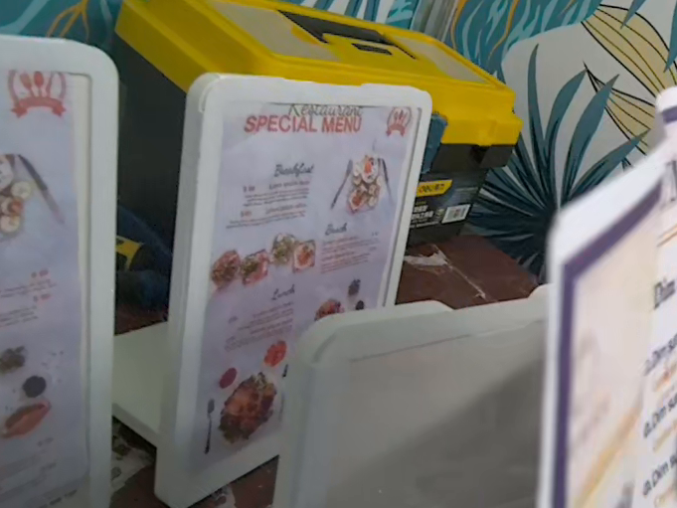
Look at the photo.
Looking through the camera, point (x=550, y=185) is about 82.7 cm away.
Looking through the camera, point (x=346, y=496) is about 22.3 cm away.
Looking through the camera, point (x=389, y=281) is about 48.4 cm away.
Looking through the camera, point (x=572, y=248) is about 6.5 cm away.
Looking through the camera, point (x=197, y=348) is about 37.8 cm away.
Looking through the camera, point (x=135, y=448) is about 44.1 cm away.
